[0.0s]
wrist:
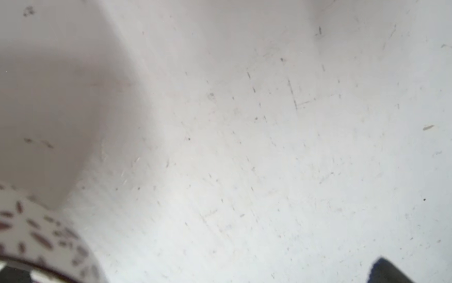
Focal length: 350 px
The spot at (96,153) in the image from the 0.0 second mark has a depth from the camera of 12.9cm.
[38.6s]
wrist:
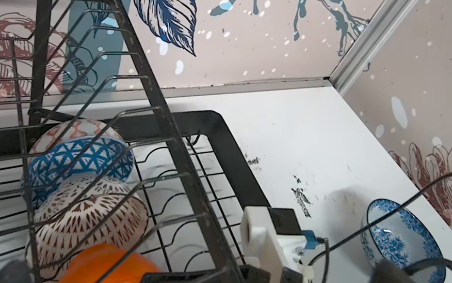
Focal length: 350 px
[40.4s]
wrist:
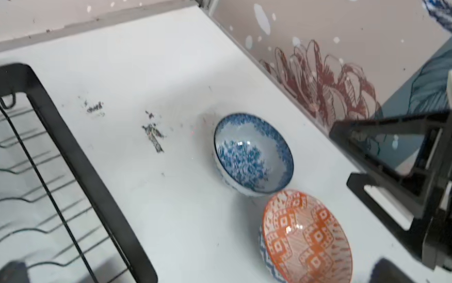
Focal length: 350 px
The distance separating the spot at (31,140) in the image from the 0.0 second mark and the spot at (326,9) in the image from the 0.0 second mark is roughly 11.9cm.
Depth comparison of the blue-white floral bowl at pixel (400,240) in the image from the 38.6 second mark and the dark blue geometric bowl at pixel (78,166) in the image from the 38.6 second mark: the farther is the blue-white floral bowl.
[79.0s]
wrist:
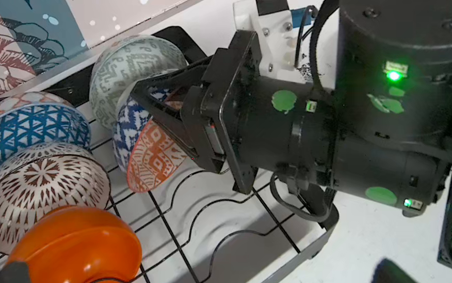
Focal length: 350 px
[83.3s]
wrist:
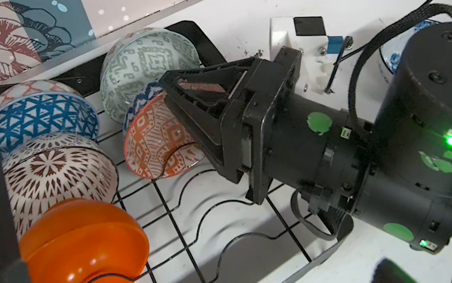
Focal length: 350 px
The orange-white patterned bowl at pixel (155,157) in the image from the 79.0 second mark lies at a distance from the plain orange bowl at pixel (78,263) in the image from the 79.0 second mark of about 10.4cm.
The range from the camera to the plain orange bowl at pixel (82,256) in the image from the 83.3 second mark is 29.9cm.
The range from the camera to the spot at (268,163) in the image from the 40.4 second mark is 53.0cm.
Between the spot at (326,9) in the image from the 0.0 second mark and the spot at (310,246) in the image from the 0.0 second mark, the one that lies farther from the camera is the spot at (310,246) in the image from the 0.0 second mark.
